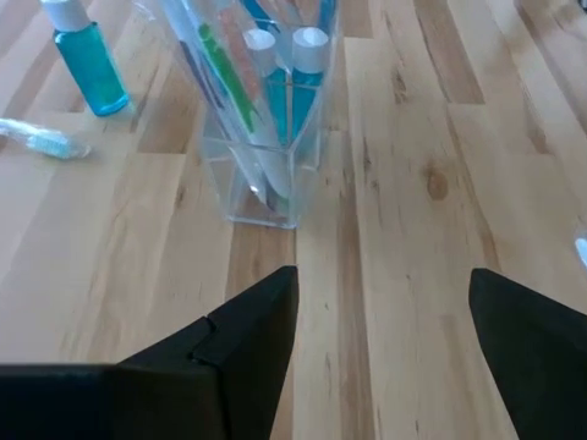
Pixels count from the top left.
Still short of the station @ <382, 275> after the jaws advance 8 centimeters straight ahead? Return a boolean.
True

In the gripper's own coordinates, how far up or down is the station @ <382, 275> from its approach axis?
Down: 6.9 centimeters

